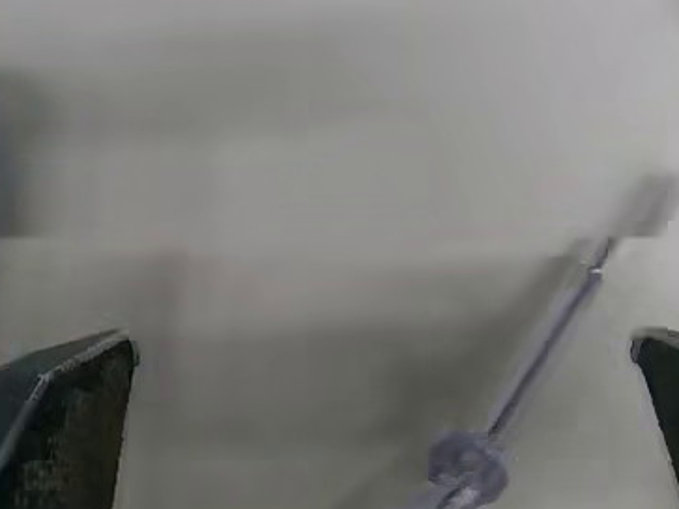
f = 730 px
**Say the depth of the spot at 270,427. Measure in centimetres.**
Estimated at 11.8 centimetres.

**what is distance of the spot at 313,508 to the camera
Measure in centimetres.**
The depth is 11.2 centimetres.

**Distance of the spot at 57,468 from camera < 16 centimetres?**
yep

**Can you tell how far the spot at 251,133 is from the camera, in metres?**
0.143 metres from the camera.

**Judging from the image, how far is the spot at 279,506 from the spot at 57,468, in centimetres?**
Close to 5.1 centimetres.

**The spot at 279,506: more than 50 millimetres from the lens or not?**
yep

